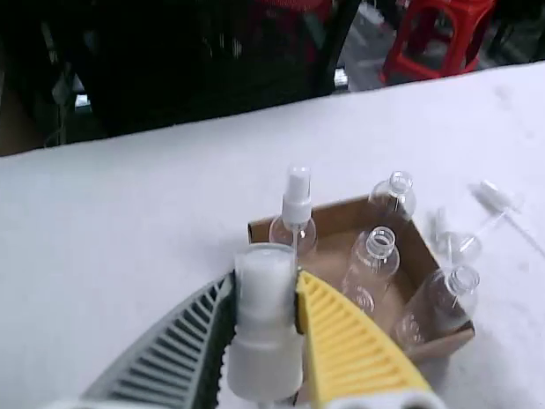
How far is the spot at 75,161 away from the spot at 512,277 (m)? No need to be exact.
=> The distance is about 0.49 meters.
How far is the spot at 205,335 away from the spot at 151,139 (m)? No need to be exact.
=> The distance is about 0.42 meters.
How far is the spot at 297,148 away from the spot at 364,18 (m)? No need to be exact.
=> The distance is about 1.54 meters.
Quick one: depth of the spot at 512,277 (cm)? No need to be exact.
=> About 38 centimeters from the camera.
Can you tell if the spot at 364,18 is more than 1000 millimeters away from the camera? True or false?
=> true
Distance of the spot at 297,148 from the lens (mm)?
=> Looks like 469 millimeters.
